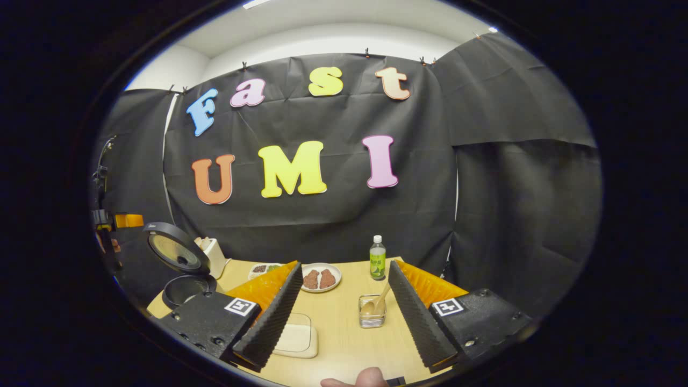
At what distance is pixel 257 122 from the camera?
802 mm

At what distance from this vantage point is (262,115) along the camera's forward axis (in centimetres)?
80.2

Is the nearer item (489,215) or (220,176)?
(489,215)

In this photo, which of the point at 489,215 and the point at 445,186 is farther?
the point at 445,186

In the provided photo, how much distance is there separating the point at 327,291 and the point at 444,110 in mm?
1342

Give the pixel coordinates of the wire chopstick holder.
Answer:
(373,319)

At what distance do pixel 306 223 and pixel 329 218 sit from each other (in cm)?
13.0

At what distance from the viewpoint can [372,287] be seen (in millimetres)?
582

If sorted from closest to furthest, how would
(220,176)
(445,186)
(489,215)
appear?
(489,215), (220,176), (445,186)

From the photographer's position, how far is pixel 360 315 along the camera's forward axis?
0.375 metres

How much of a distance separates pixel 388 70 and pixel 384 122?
0.506m

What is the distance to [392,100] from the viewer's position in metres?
0.876

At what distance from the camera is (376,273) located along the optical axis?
2.040 ft

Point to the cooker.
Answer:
(180, 287)

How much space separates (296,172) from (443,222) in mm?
919

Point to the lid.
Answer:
[174,252]

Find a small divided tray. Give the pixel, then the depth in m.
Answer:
(263, 267), 0.734 m

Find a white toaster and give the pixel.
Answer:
(213, 256)

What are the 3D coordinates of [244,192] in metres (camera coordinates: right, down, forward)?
(-0.548, -0.029, 0.839)

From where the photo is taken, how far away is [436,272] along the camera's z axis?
3.212 feet

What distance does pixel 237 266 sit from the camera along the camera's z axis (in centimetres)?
71.6

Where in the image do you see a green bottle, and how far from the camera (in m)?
(377, 258), 0.610 m

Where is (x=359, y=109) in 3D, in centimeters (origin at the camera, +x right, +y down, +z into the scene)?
(8.8, -56.4, 87.1)
